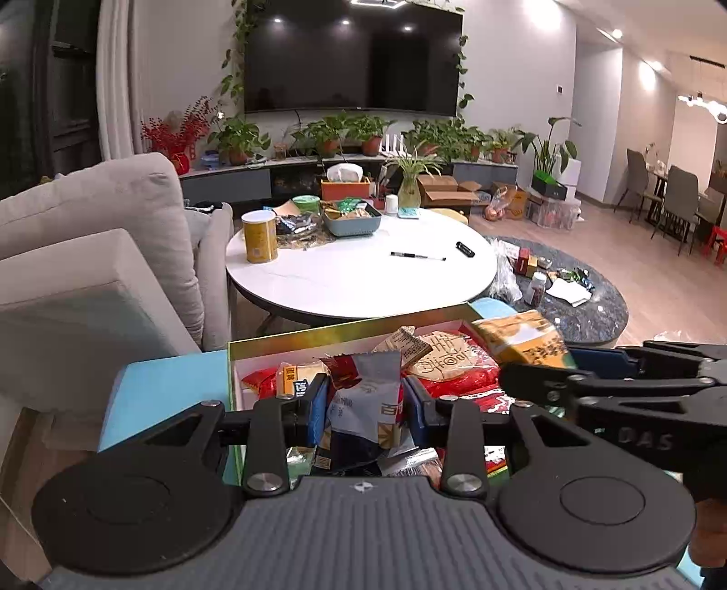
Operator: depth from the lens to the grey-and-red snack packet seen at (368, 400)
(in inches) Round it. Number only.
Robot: 5
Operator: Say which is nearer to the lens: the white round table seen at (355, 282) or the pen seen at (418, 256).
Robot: white round table
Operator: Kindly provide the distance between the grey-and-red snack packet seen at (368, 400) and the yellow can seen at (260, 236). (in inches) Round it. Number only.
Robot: 29
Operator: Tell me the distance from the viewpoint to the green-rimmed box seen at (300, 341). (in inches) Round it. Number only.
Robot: 13
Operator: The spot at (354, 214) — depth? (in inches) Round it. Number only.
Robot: 39
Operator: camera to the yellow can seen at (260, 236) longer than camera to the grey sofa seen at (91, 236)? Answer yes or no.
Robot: yes
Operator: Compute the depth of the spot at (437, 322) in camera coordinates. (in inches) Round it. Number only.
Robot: 15
